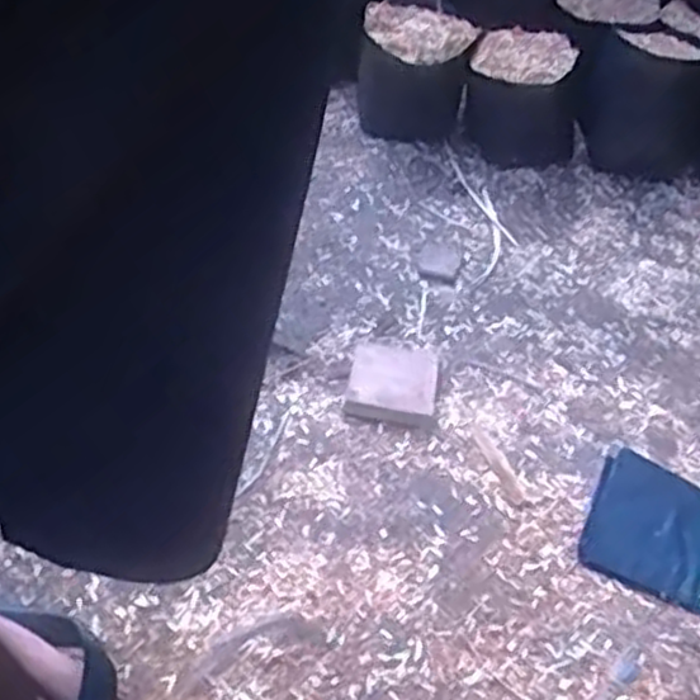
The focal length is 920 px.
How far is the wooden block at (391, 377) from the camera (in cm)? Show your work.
Edge pixels: (347, 381), (438, 381)
Real size: about 6.1 cm
Size in the image = 438 - 347 = 91 px
Depth = focal length * real size / size in the image = 920 * 6.1 / 91 = 61.7 cm
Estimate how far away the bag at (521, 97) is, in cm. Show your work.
Edge pixels: (520, 27), (520, 167)
Real size: about 12.5 cm
Size in the image = 167 - 27 = 140 px
Depth = focal length * real size / size in the image = 920 * 12.5 / 140 = 82.1 cm
